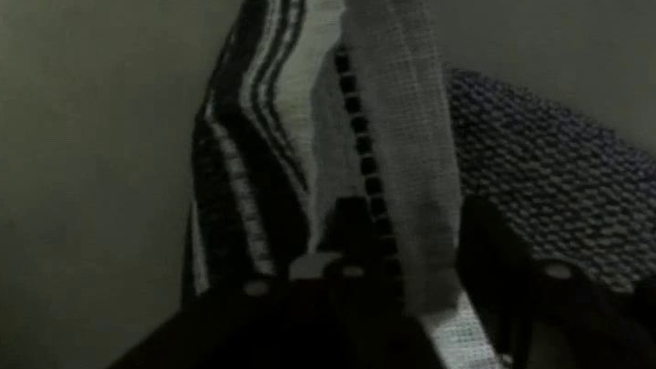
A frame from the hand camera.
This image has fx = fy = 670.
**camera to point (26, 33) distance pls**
approximately 222 millimeters

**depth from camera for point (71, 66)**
approximately 222 millimeters

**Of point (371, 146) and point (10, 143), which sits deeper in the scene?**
point (10, 143)

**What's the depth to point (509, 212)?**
approximately 211 millimeters

